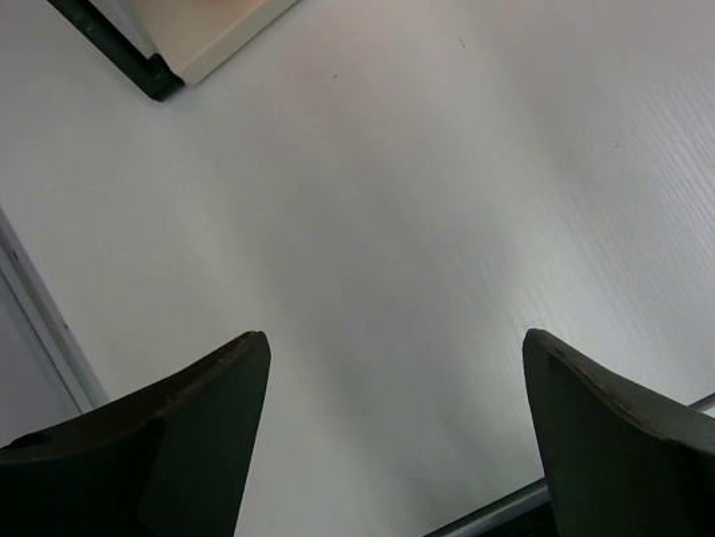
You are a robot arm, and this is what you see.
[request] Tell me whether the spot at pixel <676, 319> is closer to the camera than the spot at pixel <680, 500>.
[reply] no
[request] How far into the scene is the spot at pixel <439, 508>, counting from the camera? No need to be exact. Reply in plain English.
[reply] It's 35 cm away.
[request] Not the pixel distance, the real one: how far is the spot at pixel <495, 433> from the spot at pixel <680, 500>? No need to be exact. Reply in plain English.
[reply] Looks like 29 cm.
